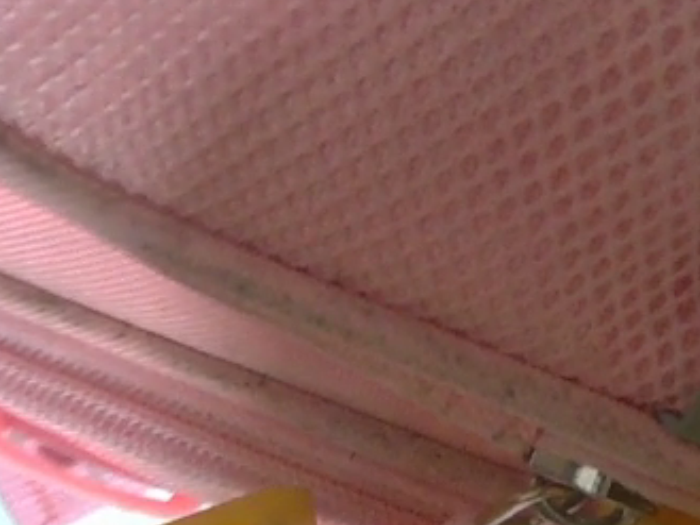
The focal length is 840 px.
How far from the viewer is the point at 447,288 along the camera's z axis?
73 millimetres

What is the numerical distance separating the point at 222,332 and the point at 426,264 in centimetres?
2.5

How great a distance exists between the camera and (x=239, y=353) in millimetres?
89

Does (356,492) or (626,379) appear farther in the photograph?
(356,492)

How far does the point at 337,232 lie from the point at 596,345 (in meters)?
0.024

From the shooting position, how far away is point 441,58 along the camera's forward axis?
6.5 cm

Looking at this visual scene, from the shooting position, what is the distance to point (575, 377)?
0.072m

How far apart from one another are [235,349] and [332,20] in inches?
1.49

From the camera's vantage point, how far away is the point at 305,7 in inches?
2.63

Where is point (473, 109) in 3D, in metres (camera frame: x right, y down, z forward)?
(0.010, -0.012, 0.066)

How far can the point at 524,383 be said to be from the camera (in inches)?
2.83

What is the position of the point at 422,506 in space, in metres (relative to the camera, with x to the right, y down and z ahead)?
(0.008, 0.025, 0.088)

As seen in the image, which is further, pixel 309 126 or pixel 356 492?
pixel 356 492

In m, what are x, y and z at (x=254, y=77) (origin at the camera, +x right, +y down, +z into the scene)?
(-0.008, -0.015, 0.071)

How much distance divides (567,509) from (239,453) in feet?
0.123

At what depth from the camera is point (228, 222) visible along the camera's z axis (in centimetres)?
7.8

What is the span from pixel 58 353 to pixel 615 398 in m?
0.066

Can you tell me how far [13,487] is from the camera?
207 millimetres

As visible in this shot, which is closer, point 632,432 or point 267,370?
point 632,432

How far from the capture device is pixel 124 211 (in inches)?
3.19
